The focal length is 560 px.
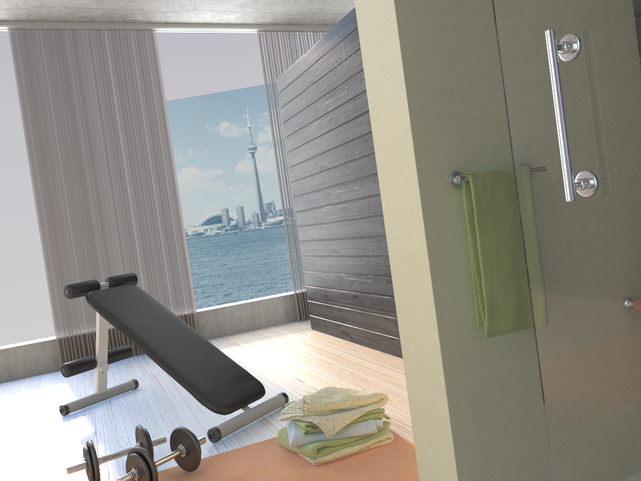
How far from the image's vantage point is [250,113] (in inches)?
1350

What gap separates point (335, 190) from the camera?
3934 millimetres

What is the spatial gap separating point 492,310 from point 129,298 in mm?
2293

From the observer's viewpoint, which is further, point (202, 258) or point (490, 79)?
point (202, 258)

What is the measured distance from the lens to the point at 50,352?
4447 mm

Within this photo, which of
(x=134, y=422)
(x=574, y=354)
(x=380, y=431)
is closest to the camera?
(x=574, y=354)

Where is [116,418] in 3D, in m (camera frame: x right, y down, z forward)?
(-1.10, 0.96, 2.98)

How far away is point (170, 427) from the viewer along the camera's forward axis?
2720 millimetres

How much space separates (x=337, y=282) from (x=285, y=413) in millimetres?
1917

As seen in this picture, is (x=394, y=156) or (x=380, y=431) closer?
(x=394, y=156)

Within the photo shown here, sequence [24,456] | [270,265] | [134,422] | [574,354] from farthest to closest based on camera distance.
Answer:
[270,265], [134,422], [24,456], [574,354]

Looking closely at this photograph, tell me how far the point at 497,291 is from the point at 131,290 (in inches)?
93.7

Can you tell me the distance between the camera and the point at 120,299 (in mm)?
3100

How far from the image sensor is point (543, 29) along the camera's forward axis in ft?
3.35

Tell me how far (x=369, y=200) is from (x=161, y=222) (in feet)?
6.85

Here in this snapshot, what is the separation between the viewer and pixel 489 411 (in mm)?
1483

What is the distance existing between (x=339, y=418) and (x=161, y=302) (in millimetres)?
3009

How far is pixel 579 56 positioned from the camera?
3.14 feet

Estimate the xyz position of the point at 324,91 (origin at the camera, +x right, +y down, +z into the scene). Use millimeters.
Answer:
(28, -1040, 3867)

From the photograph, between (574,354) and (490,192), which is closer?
(574,354)

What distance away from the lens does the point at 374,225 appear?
348 centimetres

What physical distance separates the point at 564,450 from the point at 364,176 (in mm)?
2543

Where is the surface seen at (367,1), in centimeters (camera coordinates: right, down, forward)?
(13, -65, 152)
